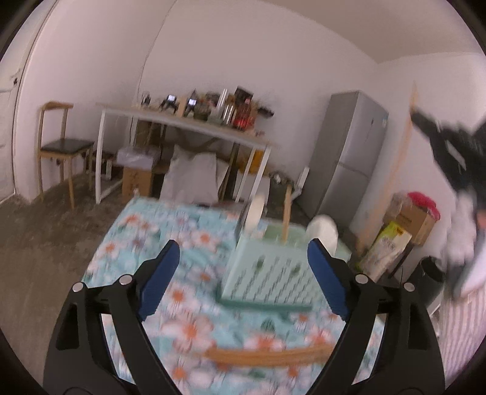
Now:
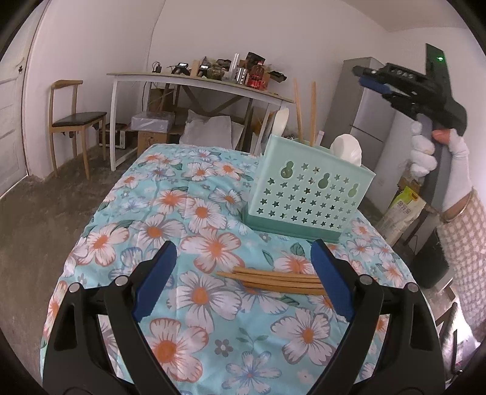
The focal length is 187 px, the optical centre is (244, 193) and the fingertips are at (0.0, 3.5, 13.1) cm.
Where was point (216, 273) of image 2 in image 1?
[192, 354]
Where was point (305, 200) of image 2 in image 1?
[277, 285]
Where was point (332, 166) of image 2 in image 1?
[304, 256]
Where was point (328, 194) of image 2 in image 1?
[300, 278]
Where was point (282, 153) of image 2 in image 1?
[254, 249]
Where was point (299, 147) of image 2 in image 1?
[272, 244]
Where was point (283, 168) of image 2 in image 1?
[255, 261]
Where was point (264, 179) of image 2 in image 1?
[236, 270]
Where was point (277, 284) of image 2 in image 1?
[246, 361]
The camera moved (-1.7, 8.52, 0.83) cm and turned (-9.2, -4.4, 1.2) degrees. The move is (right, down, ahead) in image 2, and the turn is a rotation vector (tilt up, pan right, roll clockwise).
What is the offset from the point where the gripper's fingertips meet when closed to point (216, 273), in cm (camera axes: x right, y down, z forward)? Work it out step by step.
Match in image 1: (192, 354)
Lens distortion: too large to triangulate
Depth ≈ 18.3 cm
Right of the camera ≈ -3.0 cm
Down from the camera ≈ 8.5 cm
From the fingertips = (right, down, depth) − fingertips = (-3.0, 8.5, 18.3) − (0.0, 3.5, 13.1) = (-3.0, 5.0, 5.2) cm
Between the fingers? no
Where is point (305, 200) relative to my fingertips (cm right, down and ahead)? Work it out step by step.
Match in image 1: (277, 285)
Lens distortion: too large to triangulate
Depth ≈ 26.1 cm
Right of the camera ≈ 8.9 cm
Down from the camera ≈ 1.0 cm
From the fingertips = (right, down, depth) − fingertips = (8.9, 1.0, 26.1) − (0.0, 3.5, 13.1) = (8.9, -2.5, 13.0) cm
Between the fingers? no
